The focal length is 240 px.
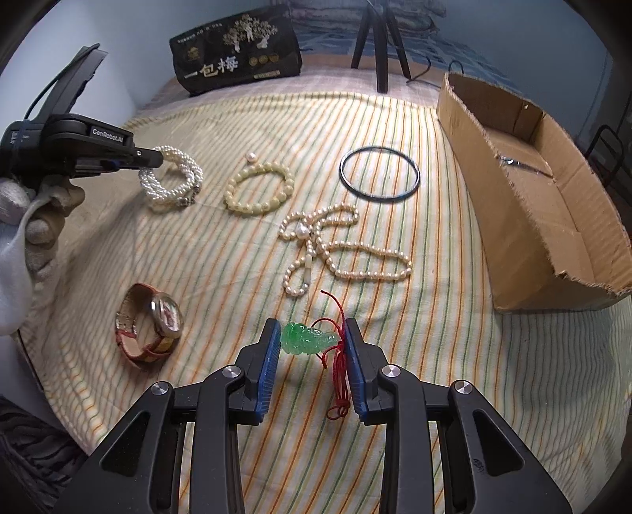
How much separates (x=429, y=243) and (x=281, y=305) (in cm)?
10.9

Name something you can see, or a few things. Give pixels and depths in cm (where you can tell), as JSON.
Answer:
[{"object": "green jade pendant", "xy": [306, 339], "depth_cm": 11.7}, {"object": "cardboard box", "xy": [553, 221]}, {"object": "striped cloth", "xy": [454, 356], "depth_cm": 12.0}]

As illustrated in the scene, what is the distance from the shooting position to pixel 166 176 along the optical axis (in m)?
0.228

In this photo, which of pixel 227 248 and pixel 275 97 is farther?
pixel 275 97

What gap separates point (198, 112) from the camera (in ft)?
0.972

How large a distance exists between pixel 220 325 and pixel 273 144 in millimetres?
181

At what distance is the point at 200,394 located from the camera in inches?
2.52

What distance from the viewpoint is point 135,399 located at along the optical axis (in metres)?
0.123

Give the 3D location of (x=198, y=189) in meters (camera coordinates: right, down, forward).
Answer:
(-0.107, -0.070, 0.208)

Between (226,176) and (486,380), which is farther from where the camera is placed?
(226,176)

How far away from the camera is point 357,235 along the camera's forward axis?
0.165m

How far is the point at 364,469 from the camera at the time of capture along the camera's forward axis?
97 mm

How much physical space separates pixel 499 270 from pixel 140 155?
30.8 centimetres

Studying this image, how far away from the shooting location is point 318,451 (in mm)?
105

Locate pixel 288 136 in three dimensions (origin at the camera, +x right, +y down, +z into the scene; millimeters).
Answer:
(-24, -133, 231)

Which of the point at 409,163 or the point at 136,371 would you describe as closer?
the point at 136,371

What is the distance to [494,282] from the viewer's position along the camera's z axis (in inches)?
5.08

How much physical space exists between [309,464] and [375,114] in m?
0.324
